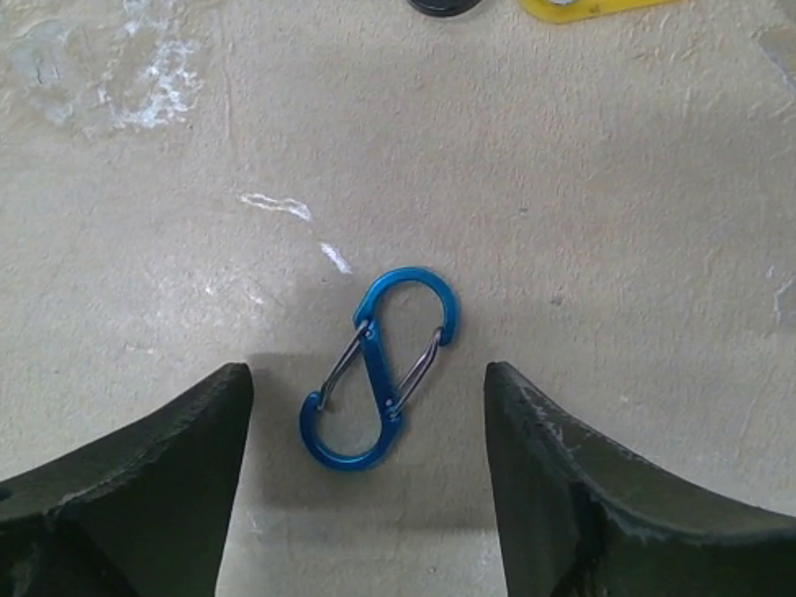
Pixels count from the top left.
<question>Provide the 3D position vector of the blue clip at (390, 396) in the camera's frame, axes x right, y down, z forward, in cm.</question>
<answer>(-0.3, 2.9, 15.1)</answer>
